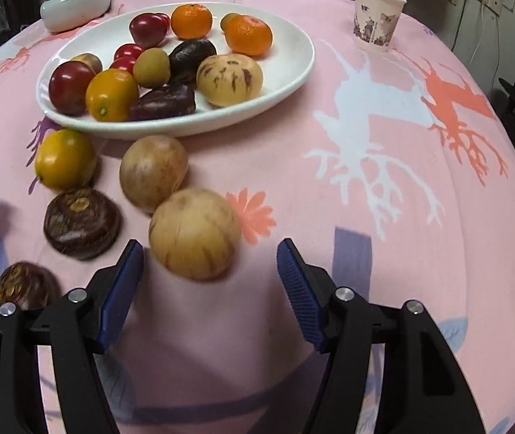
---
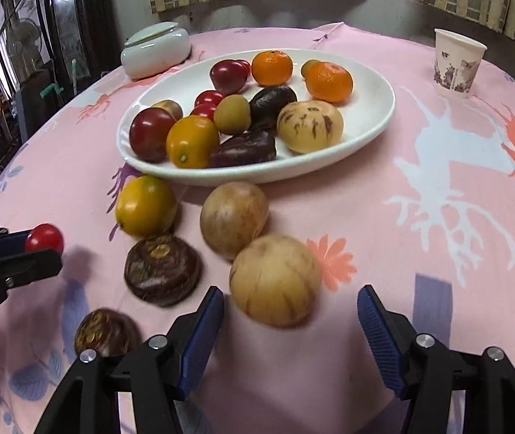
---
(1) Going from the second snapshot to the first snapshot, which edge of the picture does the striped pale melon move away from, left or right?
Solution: right
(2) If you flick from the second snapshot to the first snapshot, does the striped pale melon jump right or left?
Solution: left
